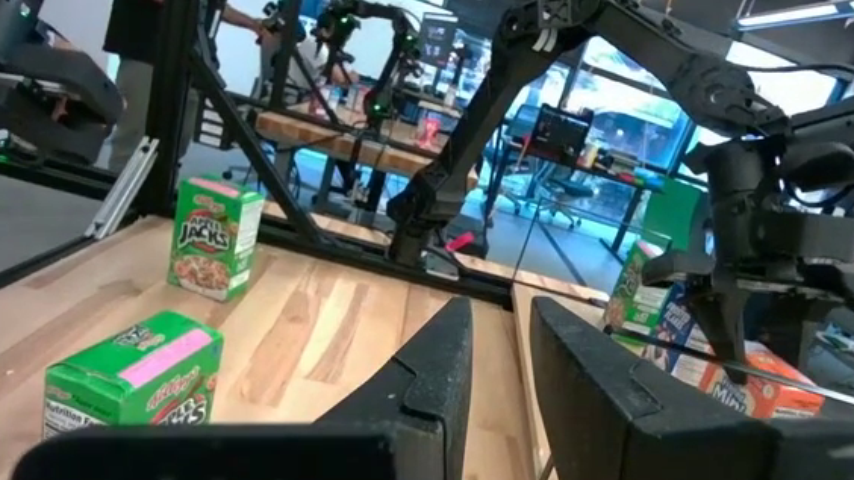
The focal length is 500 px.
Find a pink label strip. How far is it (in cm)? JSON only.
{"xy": [193, 341], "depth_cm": 27.3}
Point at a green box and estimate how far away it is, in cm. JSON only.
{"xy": [140, 380], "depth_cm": 23.4}
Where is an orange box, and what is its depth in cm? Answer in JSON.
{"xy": [765, 400], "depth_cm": 36.8}
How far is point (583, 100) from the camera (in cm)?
432.0
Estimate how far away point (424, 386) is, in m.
0.067
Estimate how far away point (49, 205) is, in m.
0.627
